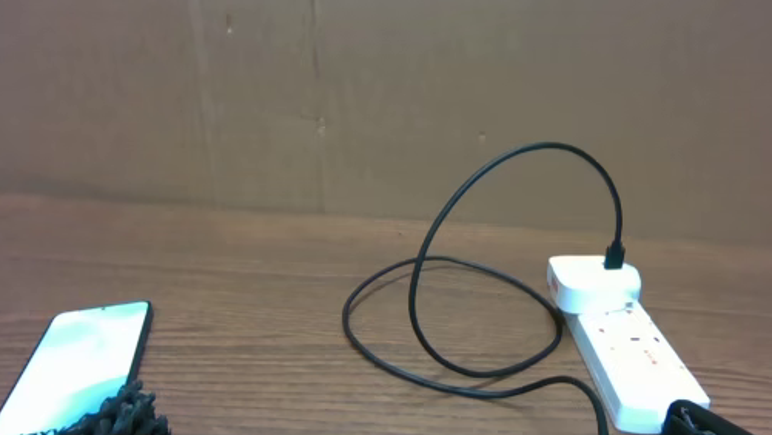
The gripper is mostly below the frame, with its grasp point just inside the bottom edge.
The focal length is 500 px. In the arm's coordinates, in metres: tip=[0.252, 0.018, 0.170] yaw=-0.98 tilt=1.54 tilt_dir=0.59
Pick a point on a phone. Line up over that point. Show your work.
Phone: pixel (82, 364)
Going straight down, the gripper lands: below the image
Error right in the image: about -0.240 m
Error up in the image: about 0.209 m
Image right, in the arm's axes = (cos(yaw), sin(yaw)) = (cos(-0.98), sin(-0.98)) = (0.557, -0.830)
Image up, in the arm's axes = (-sin(yaw), cos(yaw)) = (0.830, 0.557)
Move = error right * image right + error up * image up = -0.240 * (0.557, -0.830) + 0.209 * (0.830, 0.557) = (0.040, 0.316) m
Goal = tip + move = (0.252, 0.018) + (0.040, 0.316) = (0.292, 0.334) m
Distance to move = sqrt(0.040^2 + 0.316^2) = 0.319 m
Lined up before moving (within 0.02 m)? 0.319 >= 0.02, so no
